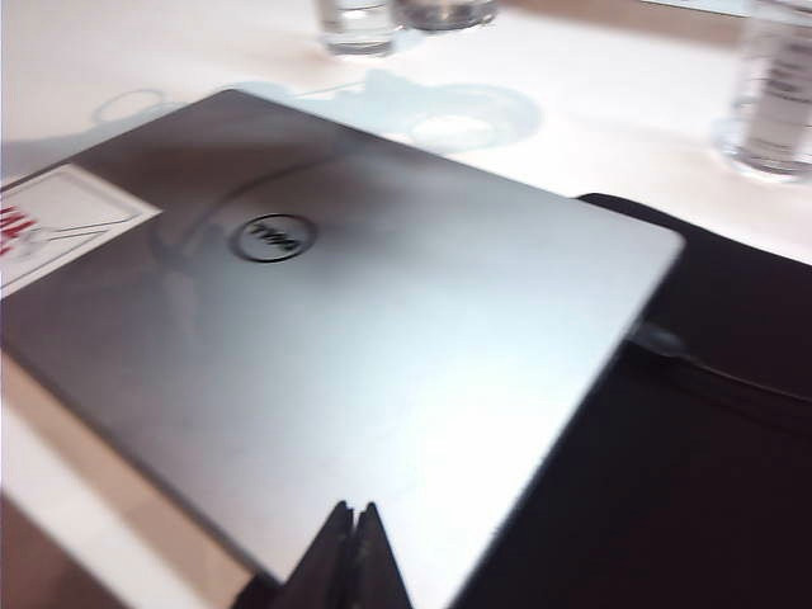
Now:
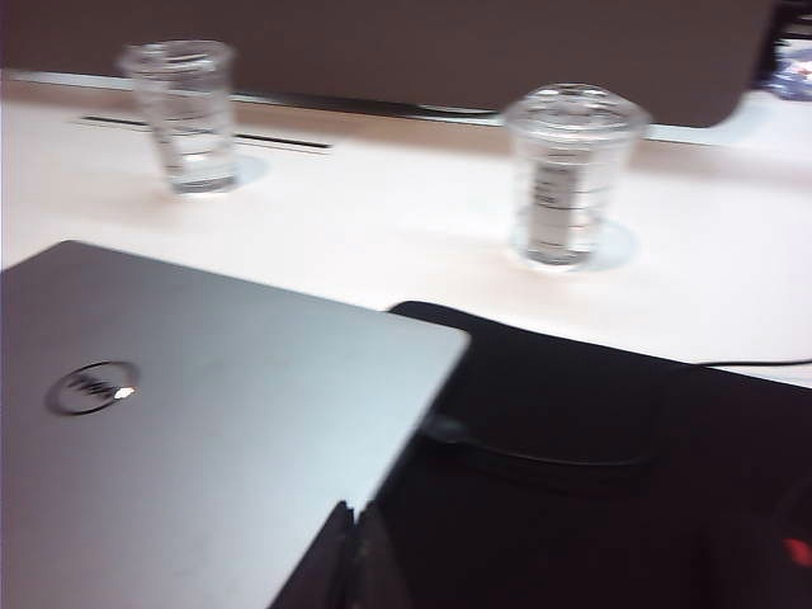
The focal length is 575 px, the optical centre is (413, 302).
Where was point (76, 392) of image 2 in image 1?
[258, 240]
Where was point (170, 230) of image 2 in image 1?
[328, 91]
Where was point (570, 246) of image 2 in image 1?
[801, 150]
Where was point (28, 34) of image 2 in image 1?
out of view
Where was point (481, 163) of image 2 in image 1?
[671, 50]
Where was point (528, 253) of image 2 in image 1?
[742, 155]
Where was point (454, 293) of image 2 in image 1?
[647, 192]
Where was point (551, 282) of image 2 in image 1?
[766, 192]
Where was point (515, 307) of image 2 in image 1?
[723, 216]
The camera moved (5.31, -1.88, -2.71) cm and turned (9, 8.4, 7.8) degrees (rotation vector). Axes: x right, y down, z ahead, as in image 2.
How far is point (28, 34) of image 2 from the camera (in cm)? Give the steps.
In image 1: out of view, so can't triangulate
Depth by eye: about 88.5 cm
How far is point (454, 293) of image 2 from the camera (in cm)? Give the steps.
In image 1: (647, 192)
Lens distortion: small
Without the rotation = (647, 192) rotated by (-9, -8.4, -7.8) degrees = (540, 263)
Shift in x = 540 - 454 = 86 px
Pixels from centre = 540 - 413 = 127 px
Depth = (focal length * move right - pixels from centre * move ahead) / shift = (575 * 5.31 - 127 * (-2.71)) / 86 = (3053.25 - (-344.17)) / 86 = 3397.42 / 86 = 39.5 cm
